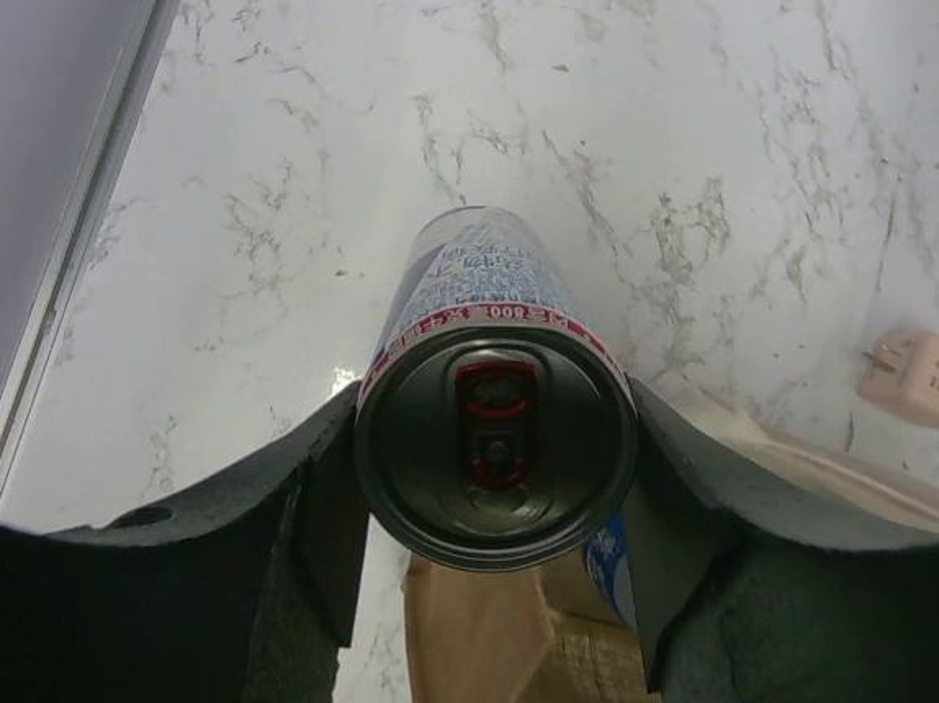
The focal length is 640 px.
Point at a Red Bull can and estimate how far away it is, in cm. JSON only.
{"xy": [498, 429], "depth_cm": 11.3}
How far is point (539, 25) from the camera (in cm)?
50.3
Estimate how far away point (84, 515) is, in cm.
43.7
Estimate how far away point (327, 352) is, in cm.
46.4
